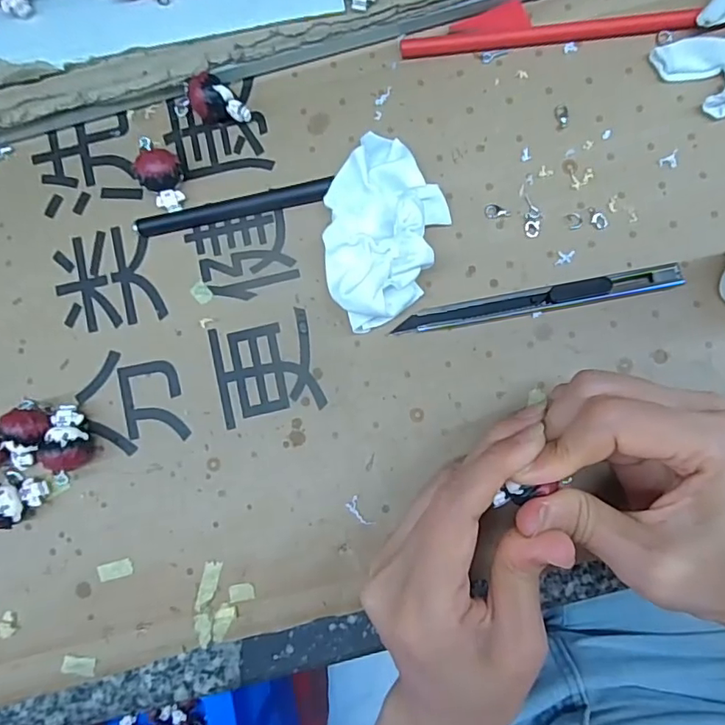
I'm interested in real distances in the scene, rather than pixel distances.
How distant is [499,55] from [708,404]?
0.194 m

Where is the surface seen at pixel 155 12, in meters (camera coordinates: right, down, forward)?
(-0.095, -0.164, 0.262)

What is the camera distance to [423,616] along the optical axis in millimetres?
176

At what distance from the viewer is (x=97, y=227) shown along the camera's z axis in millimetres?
279

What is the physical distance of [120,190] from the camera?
0.922ft

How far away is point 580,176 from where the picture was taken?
24.9 centimetres

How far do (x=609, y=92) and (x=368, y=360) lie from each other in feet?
0.580

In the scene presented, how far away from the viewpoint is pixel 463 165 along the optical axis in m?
0.258

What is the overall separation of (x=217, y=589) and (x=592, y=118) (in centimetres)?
28.8

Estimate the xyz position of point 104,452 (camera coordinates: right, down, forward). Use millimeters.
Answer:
(-122, 43, 268)

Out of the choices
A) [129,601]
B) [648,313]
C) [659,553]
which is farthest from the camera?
[129,601]

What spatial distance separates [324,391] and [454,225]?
10.1 centimetres

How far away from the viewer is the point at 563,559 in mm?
179

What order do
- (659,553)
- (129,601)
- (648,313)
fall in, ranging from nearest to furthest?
(659,553) → (648,313) → (129,601)

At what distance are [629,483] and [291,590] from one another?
0.162m

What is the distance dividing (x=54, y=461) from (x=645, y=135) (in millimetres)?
314

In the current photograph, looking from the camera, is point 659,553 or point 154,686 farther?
point 154,686

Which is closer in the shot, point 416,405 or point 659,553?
point 659,553

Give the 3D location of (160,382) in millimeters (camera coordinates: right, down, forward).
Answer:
(-96, 10, 267)

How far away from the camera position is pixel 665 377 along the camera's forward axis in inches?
9.29

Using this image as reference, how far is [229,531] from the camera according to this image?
0.843 ft

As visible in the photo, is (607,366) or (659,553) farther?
(607,366)

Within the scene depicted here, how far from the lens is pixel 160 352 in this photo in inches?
10.58
